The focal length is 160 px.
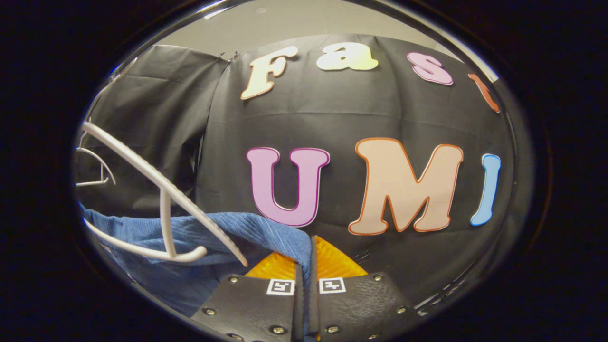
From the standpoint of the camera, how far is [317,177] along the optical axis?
1.413 ft

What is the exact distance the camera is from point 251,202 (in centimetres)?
53.0

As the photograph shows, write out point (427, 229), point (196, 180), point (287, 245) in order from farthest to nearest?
point (196, 180)
point (427, 229)
point (287, 245)

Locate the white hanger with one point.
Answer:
[164, 190]

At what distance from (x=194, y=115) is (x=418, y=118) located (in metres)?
0.977

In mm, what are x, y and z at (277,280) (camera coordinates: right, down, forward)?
(-15, 65, 62)

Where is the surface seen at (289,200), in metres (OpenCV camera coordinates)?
(-0.050, 0.094, 0.474)

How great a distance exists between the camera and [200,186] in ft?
2.133

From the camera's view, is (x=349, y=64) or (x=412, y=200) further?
(x=349, y=64)

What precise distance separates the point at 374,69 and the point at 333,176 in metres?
0.473

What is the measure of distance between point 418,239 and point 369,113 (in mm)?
470

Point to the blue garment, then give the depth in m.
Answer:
(237, 226), 0.095 m

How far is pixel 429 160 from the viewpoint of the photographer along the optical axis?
315 mm

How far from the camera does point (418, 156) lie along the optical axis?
13.05 inches

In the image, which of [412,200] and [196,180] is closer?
[412,200]

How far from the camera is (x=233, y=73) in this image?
634mm

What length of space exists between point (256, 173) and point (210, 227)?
452 mm

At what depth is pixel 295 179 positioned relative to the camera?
1.522 feet

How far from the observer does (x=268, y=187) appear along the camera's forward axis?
1.645 ft
